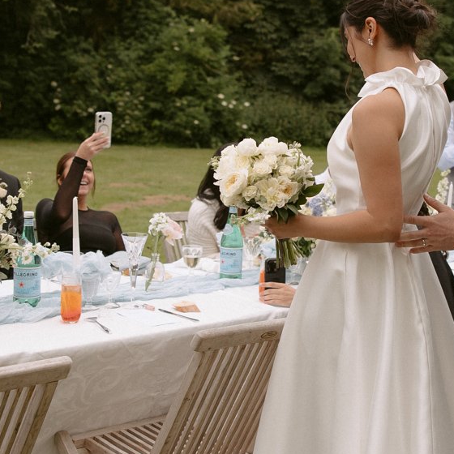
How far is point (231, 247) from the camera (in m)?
4.277
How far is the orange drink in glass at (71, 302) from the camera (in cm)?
334.2
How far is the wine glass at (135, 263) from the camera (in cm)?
385.7
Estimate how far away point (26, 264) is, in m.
3.508
